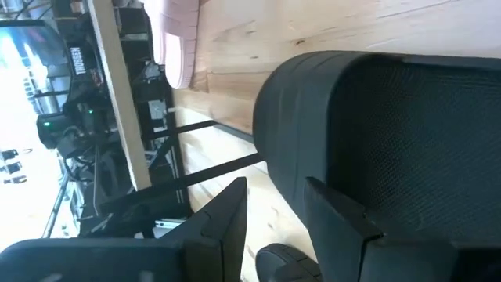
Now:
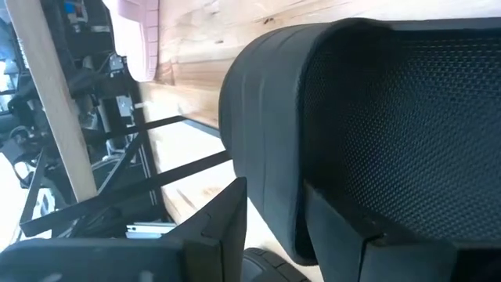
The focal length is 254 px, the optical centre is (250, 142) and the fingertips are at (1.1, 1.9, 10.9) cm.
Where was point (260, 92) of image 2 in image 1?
[294, 106]
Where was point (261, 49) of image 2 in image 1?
[296, 70]
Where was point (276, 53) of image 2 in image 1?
[311, 75]
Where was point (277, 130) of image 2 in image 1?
[308, 136]
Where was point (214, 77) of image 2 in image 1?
[247, 87]
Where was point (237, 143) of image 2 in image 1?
[270, 148]
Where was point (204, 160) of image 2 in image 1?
[234, 162]
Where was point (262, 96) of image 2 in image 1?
[296, 109]
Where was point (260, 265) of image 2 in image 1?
[283, 258]
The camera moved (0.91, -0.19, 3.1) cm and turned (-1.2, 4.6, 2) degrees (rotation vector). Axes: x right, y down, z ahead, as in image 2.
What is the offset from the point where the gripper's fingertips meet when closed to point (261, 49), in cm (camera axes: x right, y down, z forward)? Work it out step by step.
Same point in image 1: (296, 70)
Lens distortion: small
Corrected for the turn = (296, 70) rotated by (1.2, -4.6, -2) degrees = (273, 64)
Disparity in y = 64 - 49 = 15 px
Pixels from centre = 64 - 142 = -78 px
Depth = (focal length × move down - pixels from centre × move ahead) / disparity = (254 × (-0.19) - (-78) × 3.1) / 15 = (-48.26 - (-241.8)) / 15 = 193.54 / 15 = 12.9 cm
Right of the camera = (x - centre x) × depth / focal length = (261 - 250) × 12.9 / 254 = 0.6 cm
Down from the camera = (y - centre y) × depth / focal length = (49 - 142) × 12.9 / 254 = -4.7 cm
Offset = (right, down, depth) - fingertips = (0.6, -4.7, 12.9) - (1.1, 1.9, 10.9) = (-0.5, -6.6, 2.0) cm
Would closing now pinch that exact spot? no
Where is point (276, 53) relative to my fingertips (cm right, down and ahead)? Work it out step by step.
Same point in image 1: (311, 75)
Lens distortion: small
Corrected for the turn = (311, 75) rotated by (1.2, -4.6, -2) degrees = (288, 69)
Disparity in y = 69 - 53 = 16 px
Pixels from centre = 69 - 142 = -73 px
Depth = (focal length × move down - pixels from centre × move ahead) / disparity = (254 × (-0.19) - (-73) × 3.1) / 16 = (-48.26 - (-226.3)) / 16 = 178.04 / 16 = 11.1 cm
Right of the camera = (x - centre x) × depth / focal length = (276 - 250) × 11.1 / 254 = 1.1 cm
Down from the camera = (y - centre y) × depth / focal length = (53 - 142) × 11.1 / 254 = -3.9 cm
Offset = (right, down, depth) - fingertips = (1.1, -3.9, 11.1) - (1.1, 1.9, 10.9) = (0.0, -5.8, 0.2) cm
Would closing now pinch that exact spot? no
